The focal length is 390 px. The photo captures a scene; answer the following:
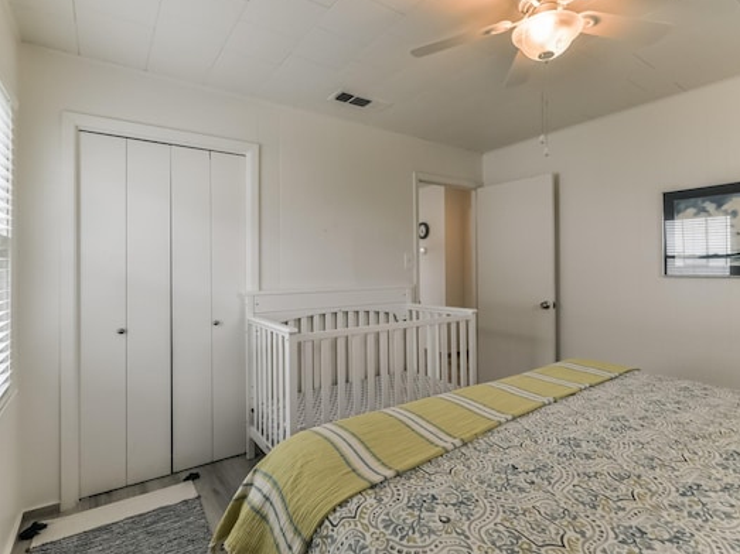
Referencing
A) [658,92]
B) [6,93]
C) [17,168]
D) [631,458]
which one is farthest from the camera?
[658,92]

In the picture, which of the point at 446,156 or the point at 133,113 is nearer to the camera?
the point at 133,113

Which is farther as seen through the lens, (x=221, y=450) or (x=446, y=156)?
(x=446, y=156)

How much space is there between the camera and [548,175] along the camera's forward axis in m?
3.20

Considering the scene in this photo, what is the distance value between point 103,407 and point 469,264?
422 cm

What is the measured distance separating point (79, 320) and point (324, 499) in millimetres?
1862

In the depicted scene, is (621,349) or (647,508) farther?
(621,349)

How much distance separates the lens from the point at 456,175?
3696mm

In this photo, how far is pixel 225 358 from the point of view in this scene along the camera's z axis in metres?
2.58

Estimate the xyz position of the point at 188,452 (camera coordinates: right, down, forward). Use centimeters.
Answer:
(-110, 107, 246)

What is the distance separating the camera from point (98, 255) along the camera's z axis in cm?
219

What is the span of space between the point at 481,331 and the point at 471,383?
1280mm

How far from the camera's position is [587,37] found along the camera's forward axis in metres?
1.88

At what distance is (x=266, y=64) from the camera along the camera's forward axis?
2.18m

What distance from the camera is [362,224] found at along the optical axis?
3.15 metres

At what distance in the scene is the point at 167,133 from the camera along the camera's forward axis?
2353 millimetres

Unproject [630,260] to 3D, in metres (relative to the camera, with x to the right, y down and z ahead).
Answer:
(1.91, -0.12, 2.81)

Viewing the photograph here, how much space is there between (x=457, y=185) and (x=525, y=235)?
81cm

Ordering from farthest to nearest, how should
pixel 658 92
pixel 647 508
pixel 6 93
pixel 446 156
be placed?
pixel 446 156 → pixel 658 92 → pixel 6 93 → pixel 647 508

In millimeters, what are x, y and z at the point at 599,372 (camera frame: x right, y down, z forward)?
(1137, 471, 1916)

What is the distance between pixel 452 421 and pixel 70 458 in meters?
2.03

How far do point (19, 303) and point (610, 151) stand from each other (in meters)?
3.81

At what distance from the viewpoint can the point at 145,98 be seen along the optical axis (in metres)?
2.29
